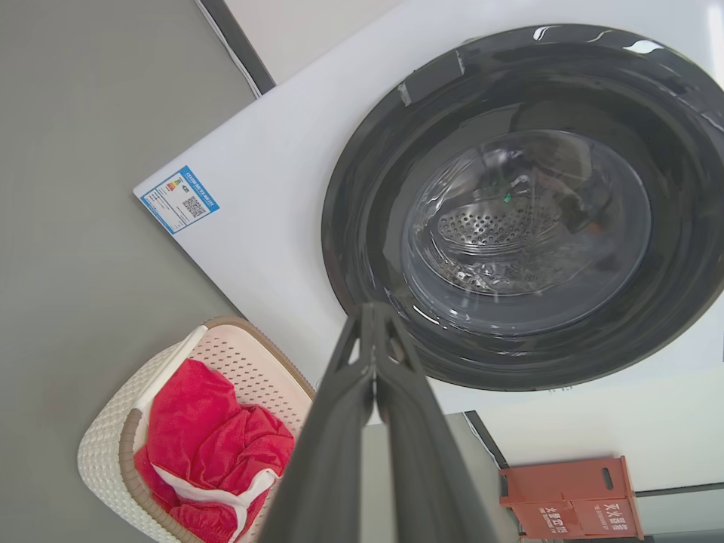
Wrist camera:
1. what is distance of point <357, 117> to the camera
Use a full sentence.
Looking through the camera, point <357, 117> is about 39.1 centimeters away.
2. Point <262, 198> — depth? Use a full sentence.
From the lens, point <262, 198> is about 48.6 centimeters away.
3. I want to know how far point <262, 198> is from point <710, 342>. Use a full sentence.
Measured in 3D, the distance from point <262, 198> to point <710, 342> is 62.9 centimeters.
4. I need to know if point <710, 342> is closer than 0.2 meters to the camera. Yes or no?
No.
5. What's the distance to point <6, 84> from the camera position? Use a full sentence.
The z-distance from the camera to point <6, 84> is 44.7 centimeters.
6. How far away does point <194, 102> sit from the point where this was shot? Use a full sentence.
The distance between the lens and point <194, 102> is 71.8 centimeters.
